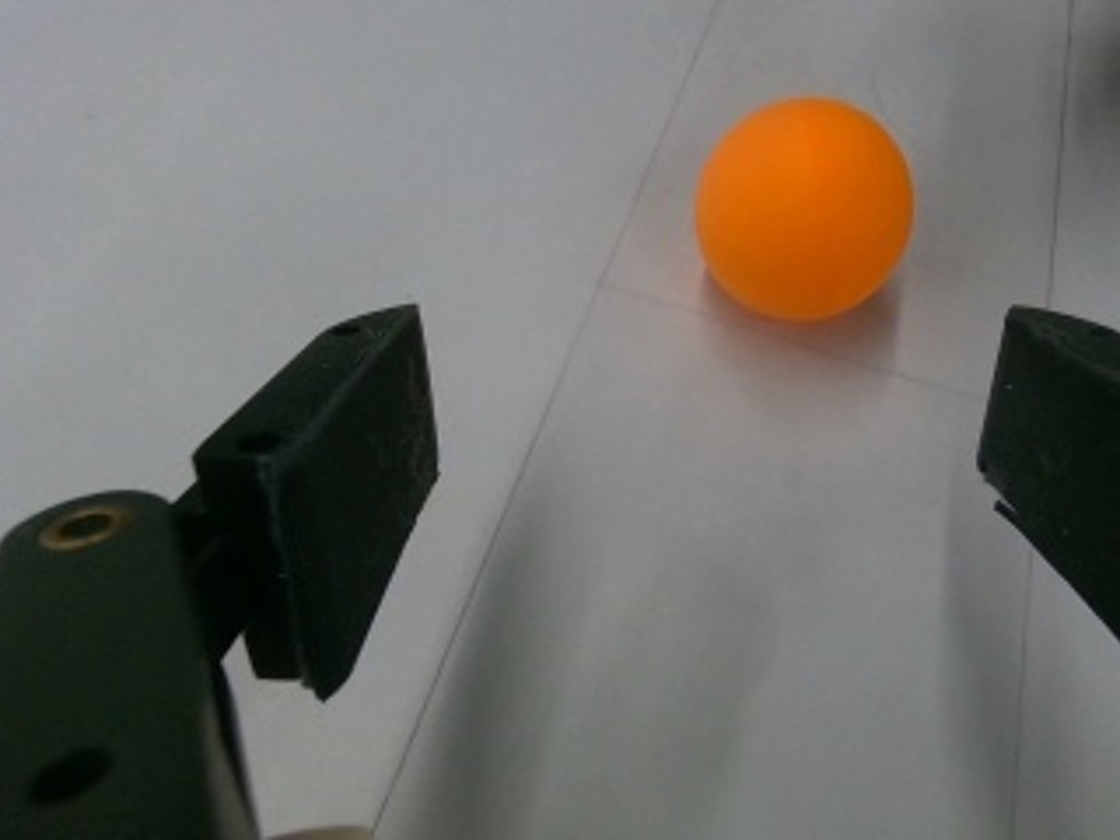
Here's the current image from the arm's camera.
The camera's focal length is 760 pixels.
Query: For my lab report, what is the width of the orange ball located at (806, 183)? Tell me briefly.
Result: Close to 1.5 inches.
